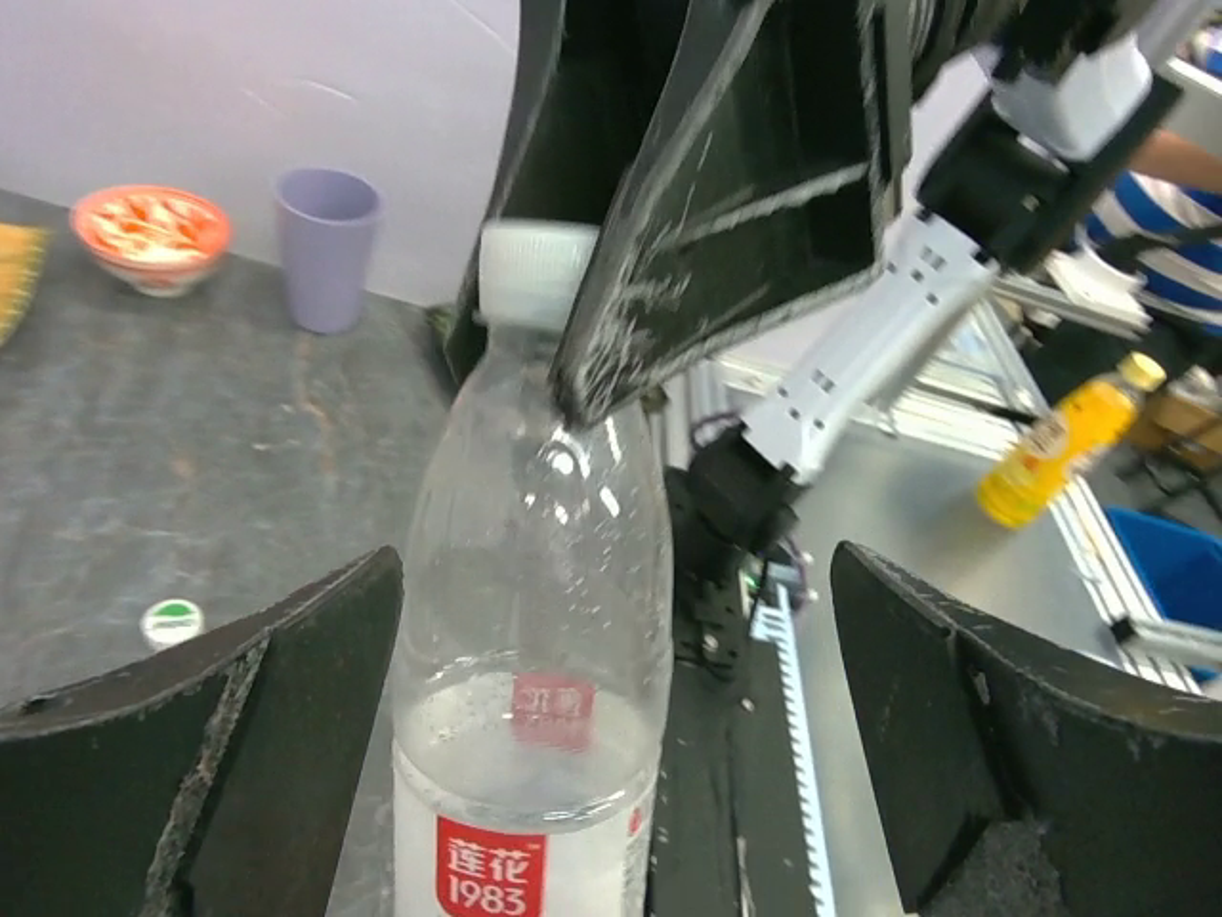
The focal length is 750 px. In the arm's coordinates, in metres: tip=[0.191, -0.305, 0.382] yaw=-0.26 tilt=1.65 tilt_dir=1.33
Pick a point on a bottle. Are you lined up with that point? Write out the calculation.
Bottle: pixel (531, 654)
Where the gripper would land if lowered vertically: (614, 554)
Gap right in the image ≈ -0.013 m
Gap up in the image ≈ -0.020 m
Image right, in the arm's axes = (cos(yaw), sin(yaw)) = (cos(-0.26), sin(-0.26)) = (0.966, -0.257)
Image up, in the arm's axes = (-sin(yaw), cos(yaw)) = (0.257, 0.966)
Move = gap right × image right + gap up × image up = -0.013 × (0.966, -0.257) + (-0.020) × (0.257, 0.966) = (-0.018, -0.016) m
Target = tip + move = (0.191, -0.305) + (-0.018, -0.016) = (0.173, -0.321) m
Length of the move = √((-0.018)² + (-0.016)²) = 0.024 m
Lined up (within 0.02 m)? 0.024 ≥ 0.02, so no
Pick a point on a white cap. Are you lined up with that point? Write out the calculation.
White cap: pixel (531, 258)
Where the gripper would land if lowered vertically: (614, 554)
Gap right in the image ≈ -0.027 m
Gap up in the image ≈ 0.034 m
Image right, in the arm's axes = (cos(yaw), sin(yaw)) = (cos(-0.26), sin(-0.26)) = (0.966, -0.257)
Image up, in the arm's axes = (-sin(yaw), cos(yaw)) = (0.257, 0.966)
Move = gap right × image right + gap up × image up = -0.027 × (0.966, -0.257) + 0.034 × (0.257, 0.966) = (-0.017, 0.040) m
Target = tip + move = (0.191, -0.305) + (-0.017, 0.040) = (0.174, -0.265) m
Length of the move = √((-0.017)² + 0.040²) = 0.043 m
Lined up (within 0.02 m)? 0.043 ≥ 0.02, so no
